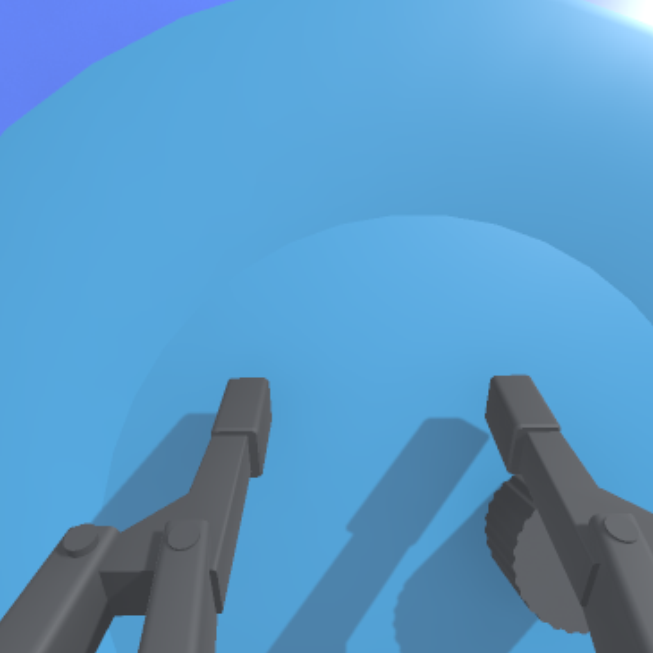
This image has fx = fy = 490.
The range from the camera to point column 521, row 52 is 11 cm.
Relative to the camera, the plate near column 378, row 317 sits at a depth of 12 cm.
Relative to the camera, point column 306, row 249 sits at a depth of 12 cm.
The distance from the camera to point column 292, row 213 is 12 cm.
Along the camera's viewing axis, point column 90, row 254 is 11 cm out.
